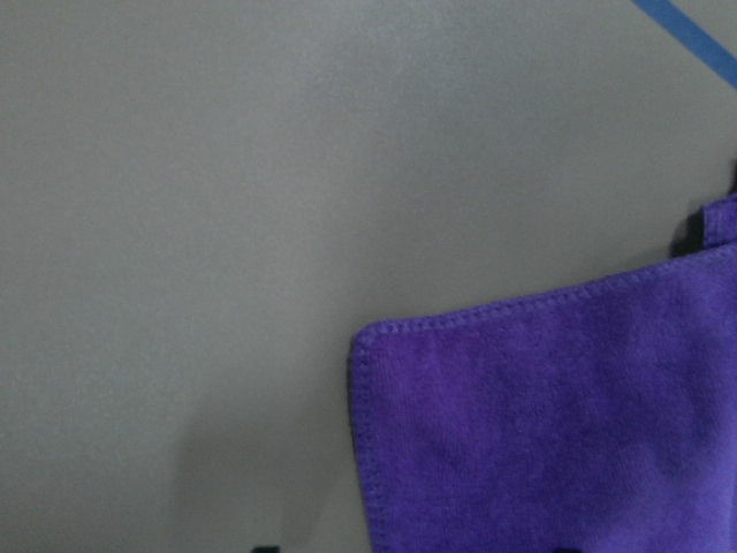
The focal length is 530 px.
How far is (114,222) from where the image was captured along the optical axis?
0.509 feet

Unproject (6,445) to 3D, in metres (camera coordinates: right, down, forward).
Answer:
(-0.101, 0.048, 0.148)

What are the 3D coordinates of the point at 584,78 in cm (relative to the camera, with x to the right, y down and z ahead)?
(7.6, -6.9, 18.8)

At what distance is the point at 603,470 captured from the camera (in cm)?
17.4

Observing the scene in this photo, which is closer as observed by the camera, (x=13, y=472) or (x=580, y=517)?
(x=13, y=472)

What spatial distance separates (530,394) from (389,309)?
0.181 feet

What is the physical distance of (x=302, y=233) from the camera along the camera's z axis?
16.6 cm

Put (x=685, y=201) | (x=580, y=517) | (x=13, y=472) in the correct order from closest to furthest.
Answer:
1. (x=13, y=472)
2. (x=580, y=517)
3. (x=685, y=201)

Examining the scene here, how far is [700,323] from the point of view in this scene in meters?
0.176

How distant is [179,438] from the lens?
0.517 feet

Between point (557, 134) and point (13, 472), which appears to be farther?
point (557, 134)

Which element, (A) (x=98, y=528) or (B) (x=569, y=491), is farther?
(B) (x=569, y=491)

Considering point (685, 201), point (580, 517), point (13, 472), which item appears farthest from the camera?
point (685, 201)

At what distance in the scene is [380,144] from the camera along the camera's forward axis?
17.2 cm

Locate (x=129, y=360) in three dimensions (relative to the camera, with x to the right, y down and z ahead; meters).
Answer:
(-0.070, 0.025, 0.155)

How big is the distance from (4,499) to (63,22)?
5.38 inches

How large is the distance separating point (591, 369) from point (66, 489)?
165mm

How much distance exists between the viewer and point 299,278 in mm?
166

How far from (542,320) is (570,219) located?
37 mm

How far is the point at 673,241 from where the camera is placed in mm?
195

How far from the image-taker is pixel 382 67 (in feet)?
0.568

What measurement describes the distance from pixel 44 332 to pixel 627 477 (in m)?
0.184

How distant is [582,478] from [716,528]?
46mm
